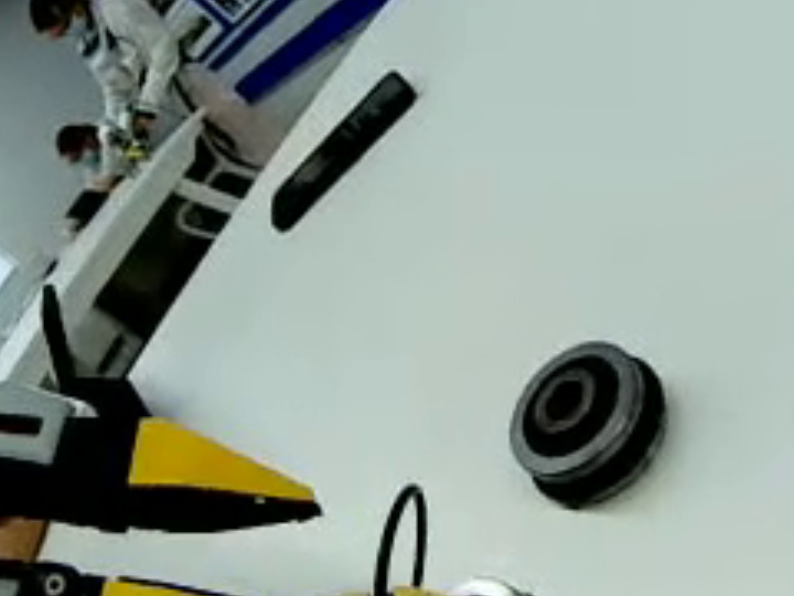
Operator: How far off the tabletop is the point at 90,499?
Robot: 0.100 m.
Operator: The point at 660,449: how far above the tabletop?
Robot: 0.000 m.
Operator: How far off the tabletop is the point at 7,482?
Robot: 0.119 m.
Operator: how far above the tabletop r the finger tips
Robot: 0.061 m.
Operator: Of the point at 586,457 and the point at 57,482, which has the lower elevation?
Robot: The point at 586,457.
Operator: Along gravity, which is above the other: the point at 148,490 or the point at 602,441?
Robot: The point at 148,490.
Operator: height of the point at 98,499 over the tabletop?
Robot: 0.098 m.
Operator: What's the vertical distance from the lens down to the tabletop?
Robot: 0.150 m.
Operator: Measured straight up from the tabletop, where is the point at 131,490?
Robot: 0.094 m.
